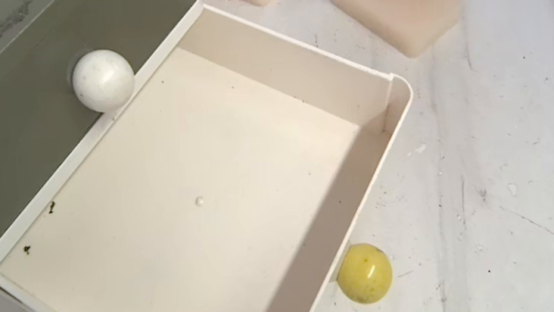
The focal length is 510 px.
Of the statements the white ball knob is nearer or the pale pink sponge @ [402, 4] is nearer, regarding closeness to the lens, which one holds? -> the white ball knob is nearer
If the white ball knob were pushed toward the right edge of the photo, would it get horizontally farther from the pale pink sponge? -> no
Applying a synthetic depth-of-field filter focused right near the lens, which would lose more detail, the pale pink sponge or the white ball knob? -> the pale pink sponge
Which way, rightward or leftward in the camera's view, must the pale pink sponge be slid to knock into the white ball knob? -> leftward
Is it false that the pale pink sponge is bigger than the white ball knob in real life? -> no
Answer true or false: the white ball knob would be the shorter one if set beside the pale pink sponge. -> true
